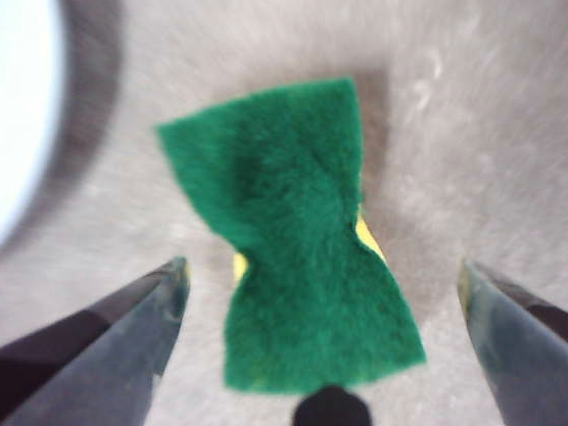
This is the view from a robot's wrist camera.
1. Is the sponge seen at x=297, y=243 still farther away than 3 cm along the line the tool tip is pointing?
nope
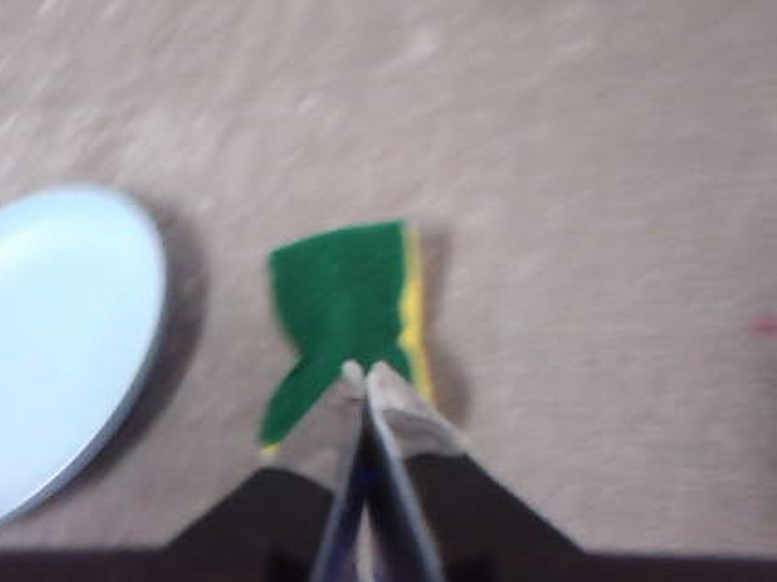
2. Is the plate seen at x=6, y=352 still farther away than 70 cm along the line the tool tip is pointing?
nope
